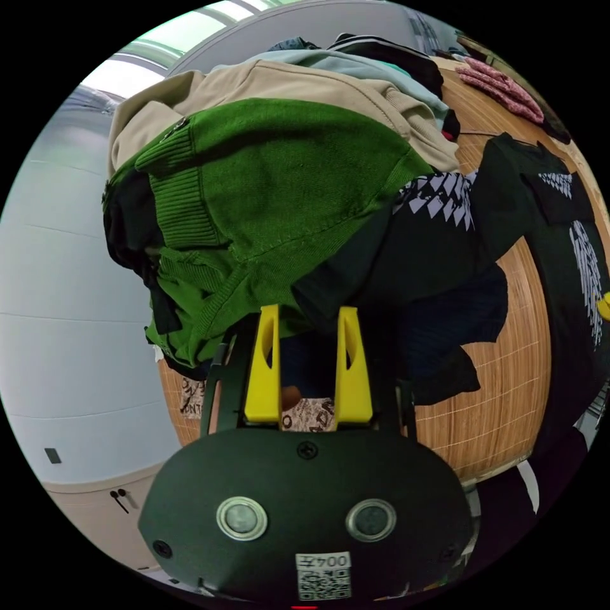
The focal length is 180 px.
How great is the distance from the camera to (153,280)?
9.74 inches
